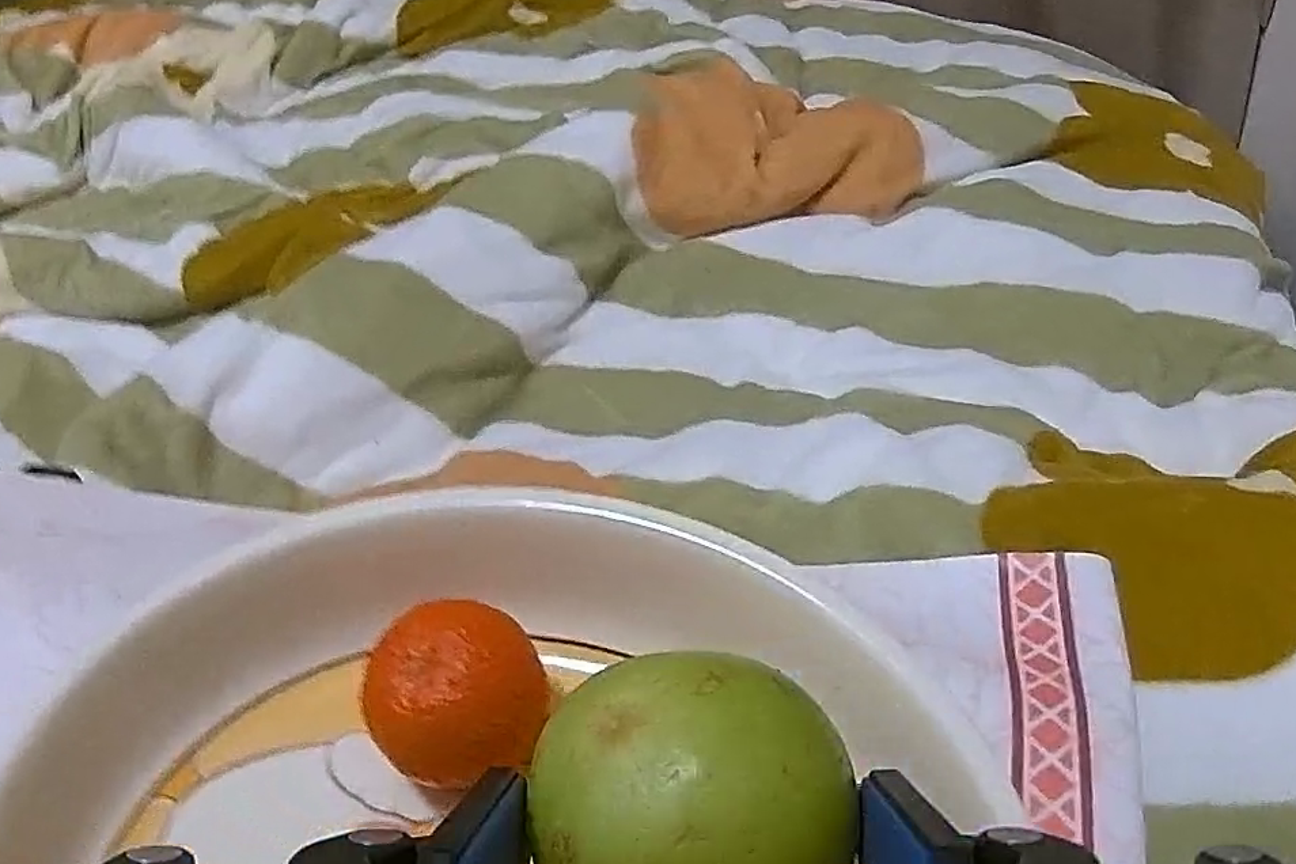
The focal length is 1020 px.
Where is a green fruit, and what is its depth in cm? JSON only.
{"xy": [690, 789], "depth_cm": 12.6}
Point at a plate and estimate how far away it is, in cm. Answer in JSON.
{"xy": [215, 734], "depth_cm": 20.0}
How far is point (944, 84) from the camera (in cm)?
82.2
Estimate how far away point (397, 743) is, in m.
0.184
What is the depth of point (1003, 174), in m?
0.727
